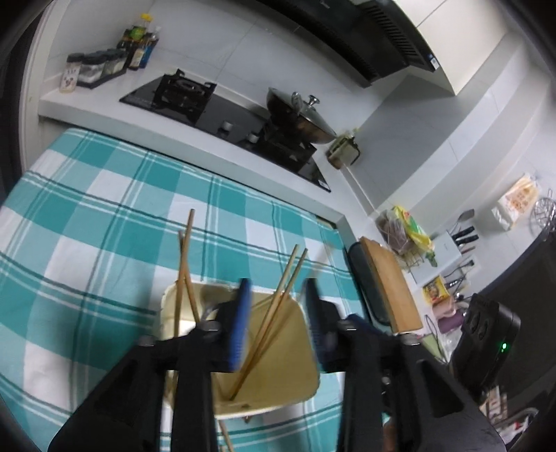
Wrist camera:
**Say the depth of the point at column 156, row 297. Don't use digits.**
twenty-six centimetres

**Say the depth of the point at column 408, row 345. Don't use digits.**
seven centimetres

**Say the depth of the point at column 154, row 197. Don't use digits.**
thirty-six centimetres

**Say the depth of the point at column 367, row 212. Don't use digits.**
eighty-eight centimetres

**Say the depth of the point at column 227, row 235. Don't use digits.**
forty-two centimetres

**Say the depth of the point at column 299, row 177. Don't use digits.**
sixty-seven centimetres

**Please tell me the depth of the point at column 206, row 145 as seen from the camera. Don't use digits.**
forty-seven centimetres

